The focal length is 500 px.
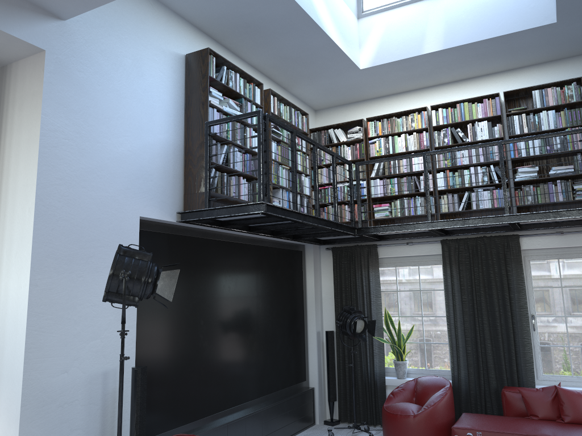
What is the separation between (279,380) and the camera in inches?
246

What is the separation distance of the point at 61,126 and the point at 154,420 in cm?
258

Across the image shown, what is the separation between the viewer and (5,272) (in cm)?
348

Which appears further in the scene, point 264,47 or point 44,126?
point 264,47

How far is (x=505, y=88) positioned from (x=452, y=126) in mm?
816

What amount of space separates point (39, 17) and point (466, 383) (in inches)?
232

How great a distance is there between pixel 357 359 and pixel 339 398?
622 millimetres

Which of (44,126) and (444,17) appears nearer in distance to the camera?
(44,126)

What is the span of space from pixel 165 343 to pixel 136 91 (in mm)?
2270

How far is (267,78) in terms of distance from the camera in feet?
21.6

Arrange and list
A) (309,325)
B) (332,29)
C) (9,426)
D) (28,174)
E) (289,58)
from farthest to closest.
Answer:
(309,325), (289,58), (332,29), (28,174), (9,426)

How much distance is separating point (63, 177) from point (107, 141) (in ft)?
1.77

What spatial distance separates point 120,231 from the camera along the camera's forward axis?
4.09 meters

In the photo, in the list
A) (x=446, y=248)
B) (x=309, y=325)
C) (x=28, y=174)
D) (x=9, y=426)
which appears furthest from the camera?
(x=309, y=325)

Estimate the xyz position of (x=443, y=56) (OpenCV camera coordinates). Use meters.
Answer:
(1.85, -1.72, 6.12)

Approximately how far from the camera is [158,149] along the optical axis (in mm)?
4589

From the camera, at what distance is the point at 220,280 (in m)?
5.39

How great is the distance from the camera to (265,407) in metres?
5.73

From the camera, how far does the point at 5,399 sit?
129 inches

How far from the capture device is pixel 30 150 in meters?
3.55

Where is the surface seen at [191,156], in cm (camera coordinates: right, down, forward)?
(-95, -40, 484)

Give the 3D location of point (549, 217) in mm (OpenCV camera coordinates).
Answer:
(2693, 207, 5240)

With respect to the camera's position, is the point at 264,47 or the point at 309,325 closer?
the point at 264,47
